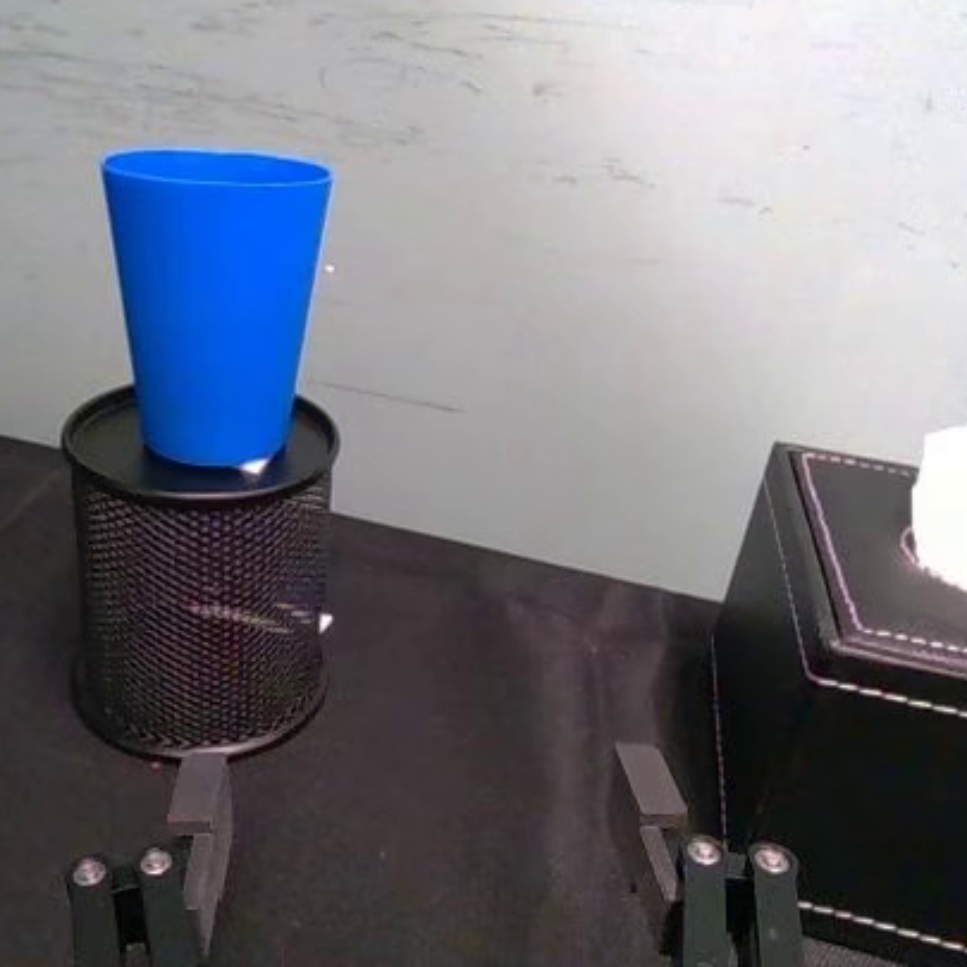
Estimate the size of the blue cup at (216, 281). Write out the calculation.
Physical span ≈ 9.5 cm
Endpoints: (216, 151), (216, 464)
Apparent span = 464 − 151 = 313 px
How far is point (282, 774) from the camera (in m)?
0.296
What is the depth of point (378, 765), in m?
0.302
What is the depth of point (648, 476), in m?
0.667
